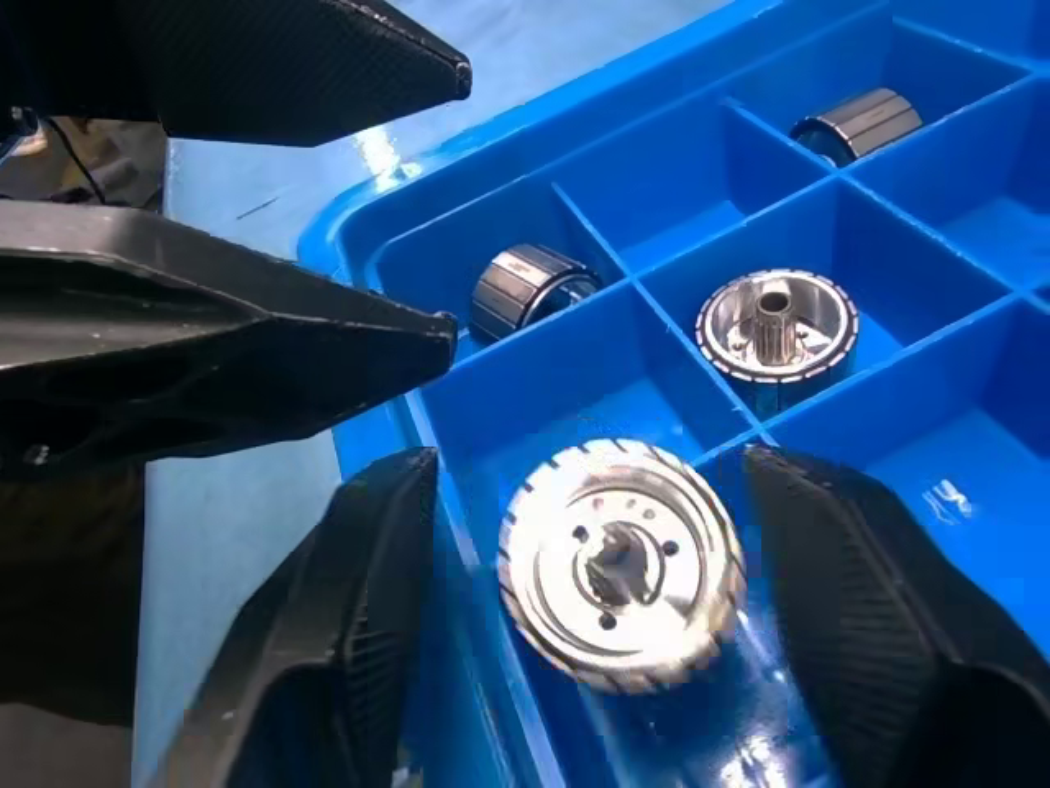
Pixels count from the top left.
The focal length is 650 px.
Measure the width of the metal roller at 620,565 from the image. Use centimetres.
Around 4.2 cm.

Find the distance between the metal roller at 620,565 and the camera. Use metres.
Around 0.109 m.

